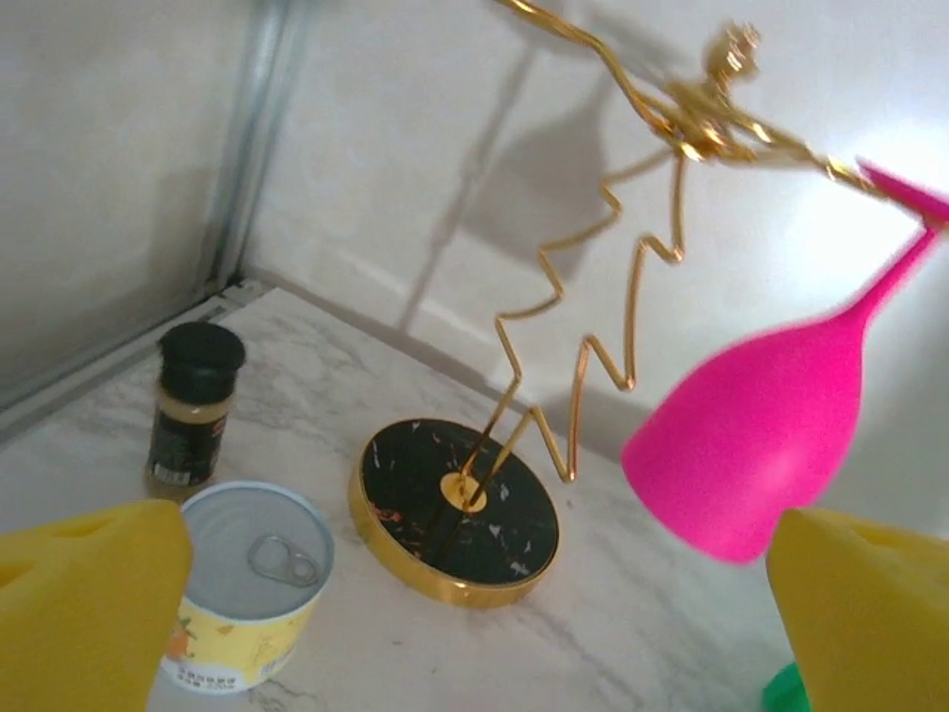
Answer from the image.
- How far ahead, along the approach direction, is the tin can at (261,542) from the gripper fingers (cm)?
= 12.0
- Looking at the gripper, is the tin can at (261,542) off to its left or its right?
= left
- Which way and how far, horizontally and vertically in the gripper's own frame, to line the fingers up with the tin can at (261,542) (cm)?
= left by 10.1 / down by 13.6
